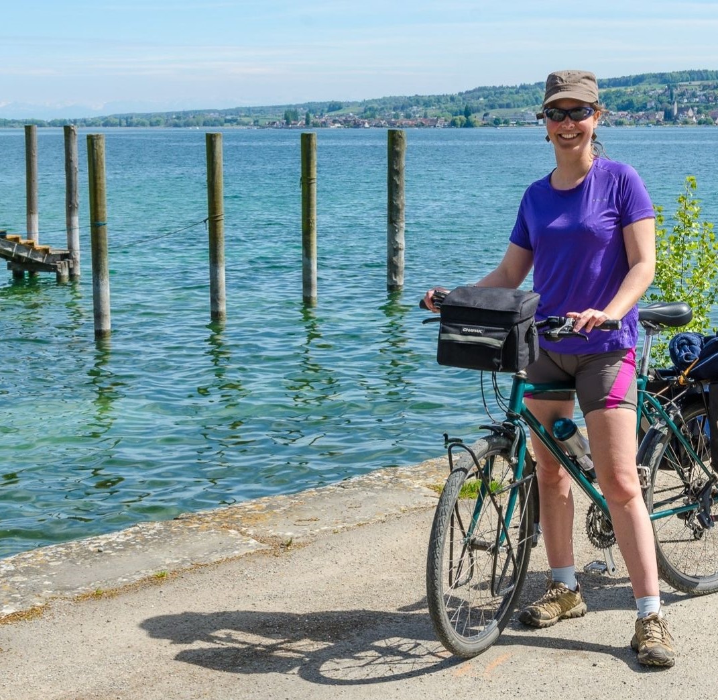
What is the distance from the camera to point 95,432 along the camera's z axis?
1160 cm

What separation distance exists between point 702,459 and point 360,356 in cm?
1083

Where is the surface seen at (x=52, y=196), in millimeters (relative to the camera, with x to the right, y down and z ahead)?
(-14753, -7361, 53750)

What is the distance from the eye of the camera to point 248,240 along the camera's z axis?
1329 inches

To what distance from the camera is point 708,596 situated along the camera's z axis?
5129mm

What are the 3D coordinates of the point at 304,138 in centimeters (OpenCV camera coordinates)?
(-90, -350, 1850)

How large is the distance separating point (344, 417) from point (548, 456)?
25.0 ft

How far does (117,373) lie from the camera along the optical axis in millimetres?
14672

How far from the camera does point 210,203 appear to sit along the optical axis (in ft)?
57.1

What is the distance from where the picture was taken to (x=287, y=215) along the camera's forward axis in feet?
146

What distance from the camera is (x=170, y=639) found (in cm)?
460

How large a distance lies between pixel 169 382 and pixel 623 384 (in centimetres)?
1028

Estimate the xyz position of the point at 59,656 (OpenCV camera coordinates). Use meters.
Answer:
(-1.19, 1.22, 4.44)

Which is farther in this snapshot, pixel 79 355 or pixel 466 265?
pixel 466 265

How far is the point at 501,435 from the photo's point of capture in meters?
4.45

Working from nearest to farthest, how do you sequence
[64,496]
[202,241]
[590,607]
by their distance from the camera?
1. [590,607]
2. [64,496]
3. [202,241]

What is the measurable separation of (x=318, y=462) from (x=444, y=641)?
241 inches

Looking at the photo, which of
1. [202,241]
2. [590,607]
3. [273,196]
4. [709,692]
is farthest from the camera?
[273,196]

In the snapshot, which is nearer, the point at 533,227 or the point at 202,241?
the point at 533,227

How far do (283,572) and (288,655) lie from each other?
35.1 inches

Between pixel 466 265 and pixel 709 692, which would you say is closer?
pixel 709 692

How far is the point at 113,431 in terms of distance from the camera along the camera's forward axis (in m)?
11.6

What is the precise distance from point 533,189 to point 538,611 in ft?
5.76
